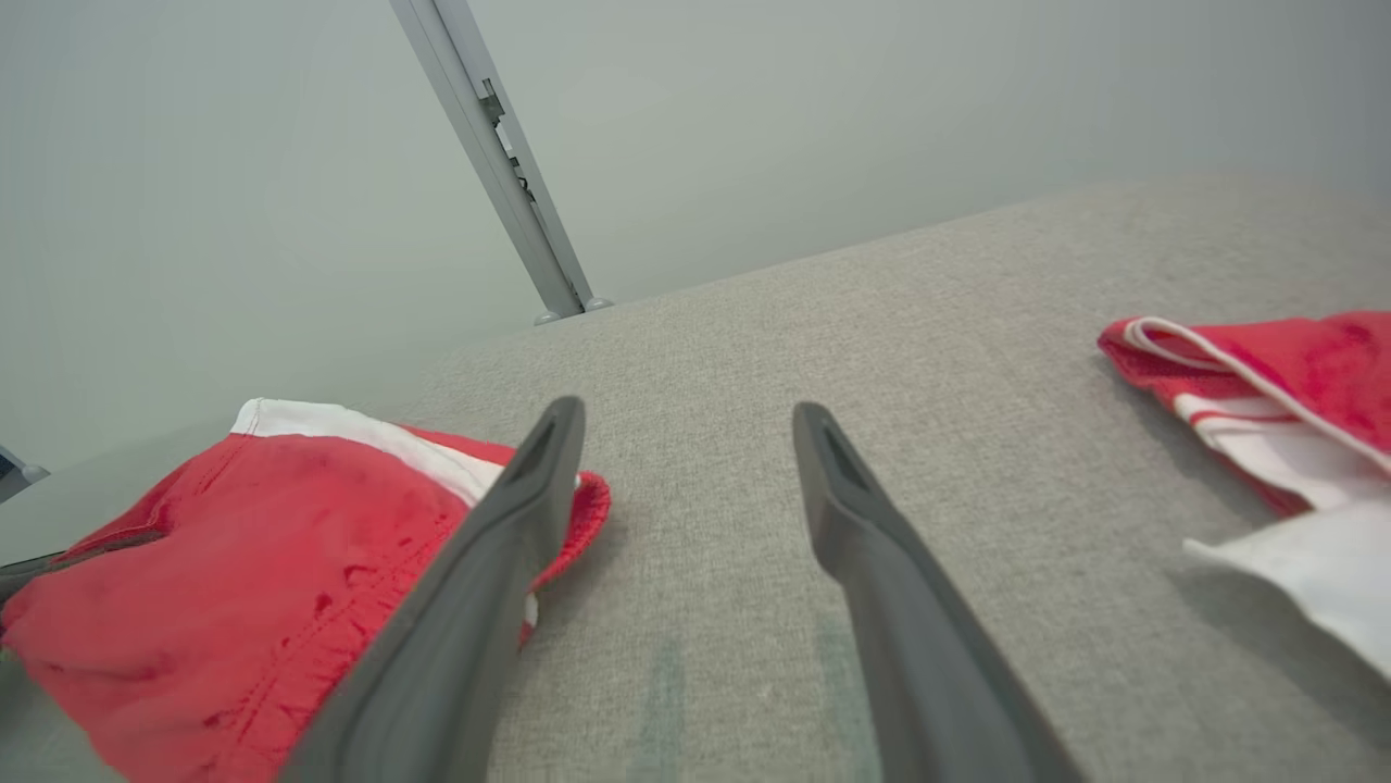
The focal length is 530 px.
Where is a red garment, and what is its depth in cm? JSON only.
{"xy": [1281, 392], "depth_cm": 13.0}
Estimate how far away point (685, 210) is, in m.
0.596
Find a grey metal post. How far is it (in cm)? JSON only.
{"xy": [489, 152], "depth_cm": 56.5}
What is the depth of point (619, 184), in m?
0.580
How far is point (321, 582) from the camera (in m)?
0.170
